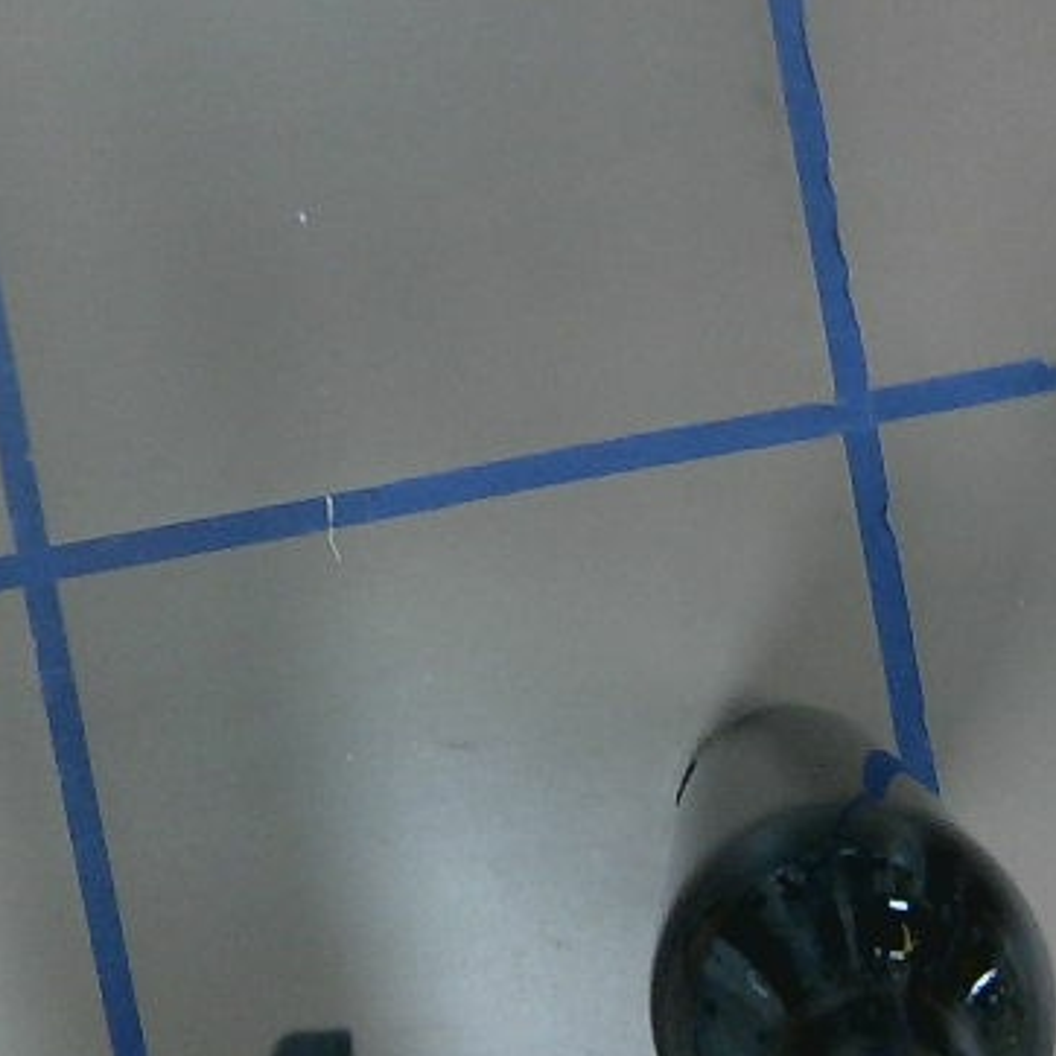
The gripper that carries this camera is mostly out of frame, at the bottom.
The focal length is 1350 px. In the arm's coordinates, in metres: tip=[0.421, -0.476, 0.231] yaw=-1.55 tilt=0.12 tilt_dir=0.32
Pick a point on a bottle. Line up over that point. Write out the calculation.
Bottle: at (847, 975)
Spot straight below the gripper: (744, 906)
Gap right in the picture ≈ 0.016 m
Gap up in the picture ≈ -0.008 m
Picture right, in the arm's axes = (cos(yaw), sin(yaw)) = (cos(-1.55), sin(-1.55)) = (0.021, -1.000)
Picture up, in the arm's axes = (-sin(yaw), cos(yaw)) = (1.000, 0.021)
Move = gap right * picture right + gap up * picture up = 0.016 * (0.021, -1.000) + (-0.008) * (1.000, 0.021) = (-0.008, -0.016) m
Target = tip + move = (0.421, -0.476) + (-0.008, -0.016) = (0.413, -0.492) m
Length of the move = sqrt((-0.008)^2 + (-0.016)^2) = 0.018 m
Lined up already (within 0.02 m)? 0.018 < 0.02, so yes
